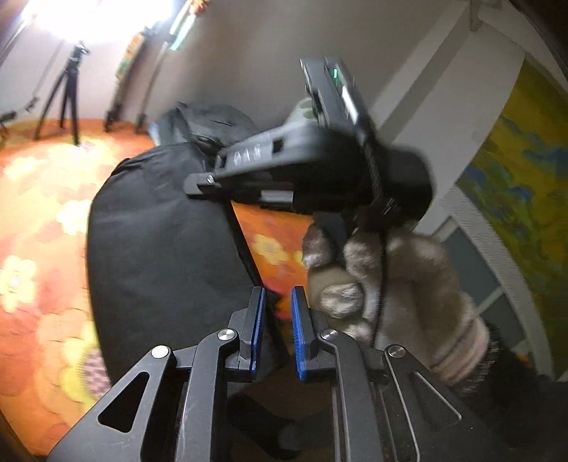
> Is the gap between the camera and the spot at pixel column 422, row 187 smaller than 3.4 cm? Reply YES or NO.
NO
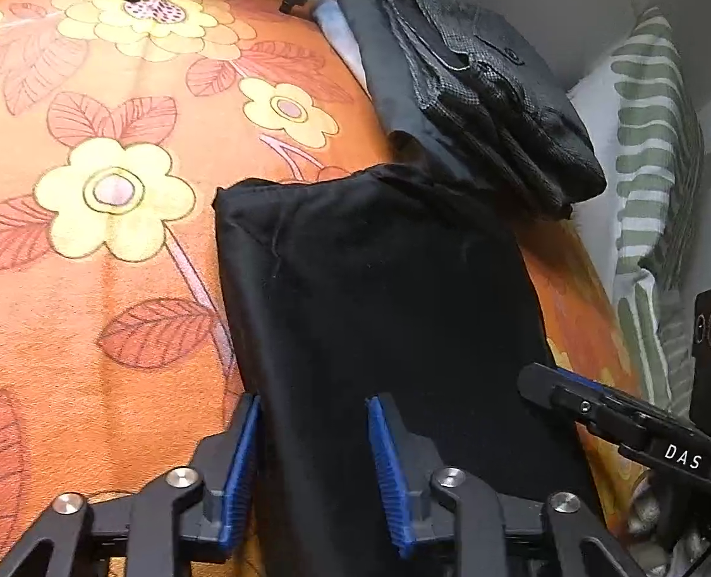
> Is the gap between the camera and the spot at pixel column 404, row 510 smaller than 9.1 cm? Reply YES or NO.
YES
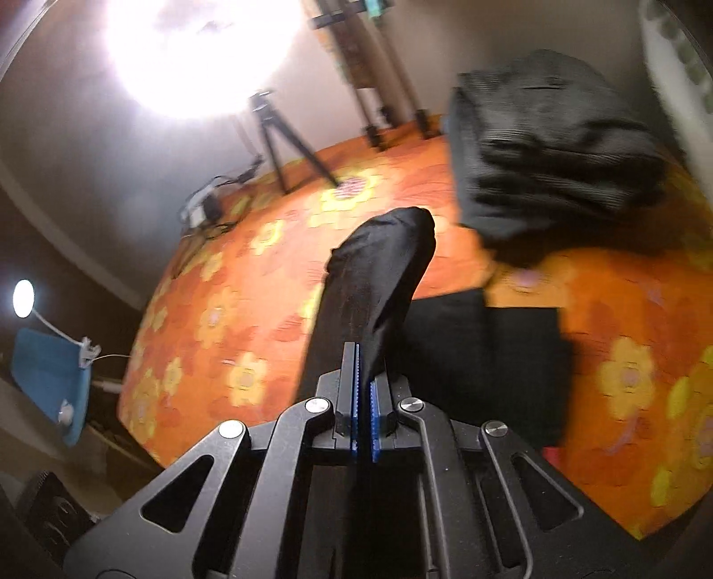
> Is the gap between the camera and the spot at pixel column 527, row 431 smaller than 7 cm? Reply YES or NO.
NO
